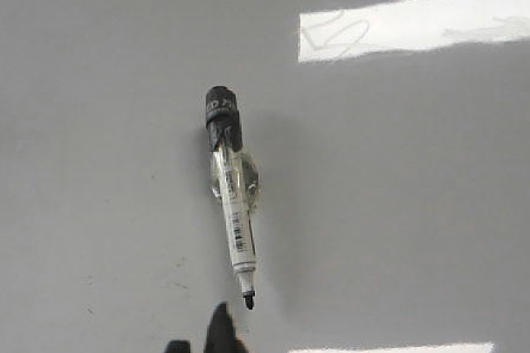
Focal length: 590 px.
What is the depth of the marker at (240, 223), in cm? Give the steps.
Real size ≈ 13.6 cm
Endpoints: (221, 86), (253, 308)
Apparent size = √((253 - 221)² + (308 - 86)²) = 224 px
Distance = focal length × real size / apparent size = 590 × 13.6 / 224 = 35.8 cm
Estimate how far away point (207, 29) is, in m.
0.402
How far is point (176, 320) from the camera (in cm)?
35.3
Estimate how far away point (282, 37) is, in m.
0.394
